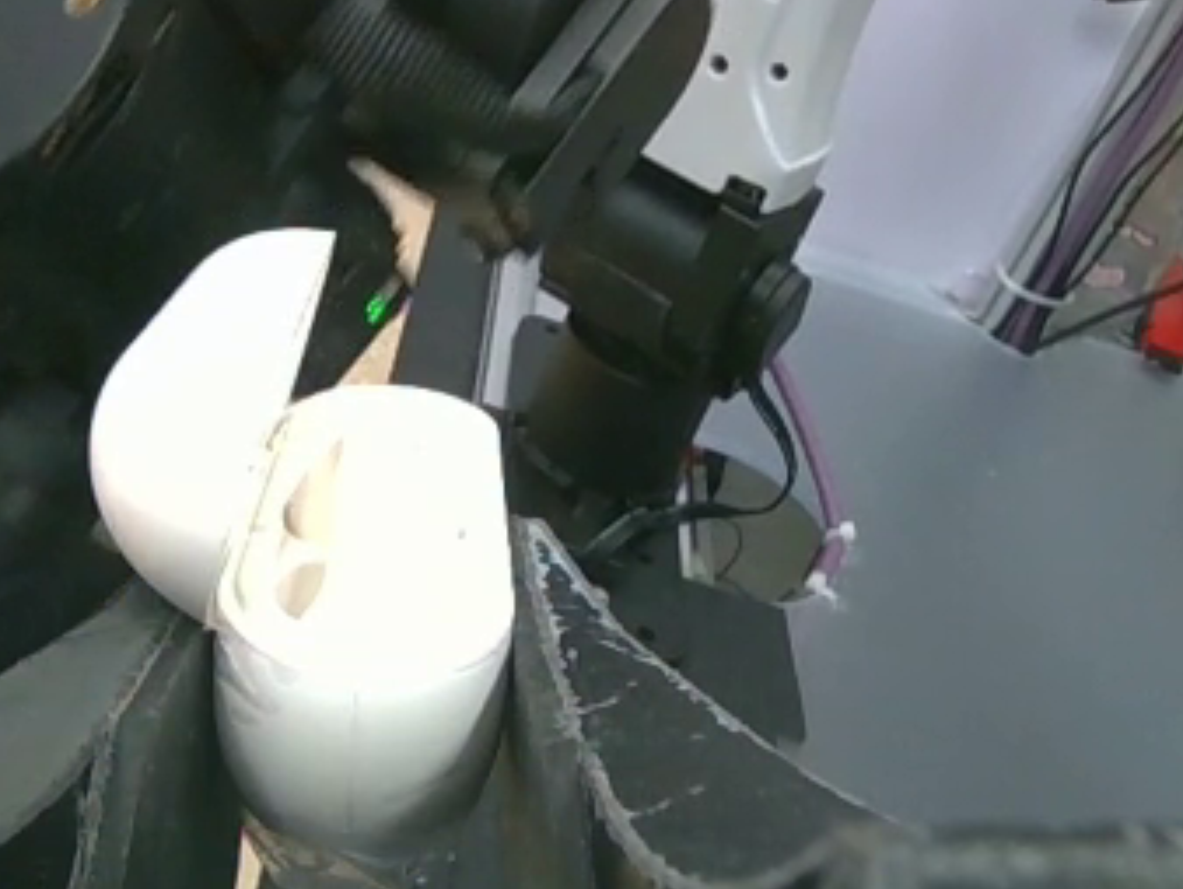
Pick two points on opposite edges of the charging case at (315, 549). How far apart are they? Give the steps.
Actual size: about 3.1 cm
Opposite edges: (190, 614), (499, 457)
Size in the image = sqrt((499 - 190)^2 + (614 - 457)^2) = 347 px
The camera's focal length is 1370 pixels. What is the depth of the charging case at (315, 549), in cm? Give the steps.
Distance from the camera = focal length * actual size / size in the image = 1370 * 3.1 / 347 = 12.2 cm
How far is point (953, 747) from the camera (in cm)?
46.6
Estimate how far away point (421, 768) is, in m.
0.105
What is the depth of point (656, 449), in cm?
50.0
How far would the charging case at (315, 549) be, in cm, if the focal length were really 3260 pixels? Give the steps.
Distance from the camera = focal length * actual size / size in the image = 3260 * 3.1 / 347 = 29.1 cm
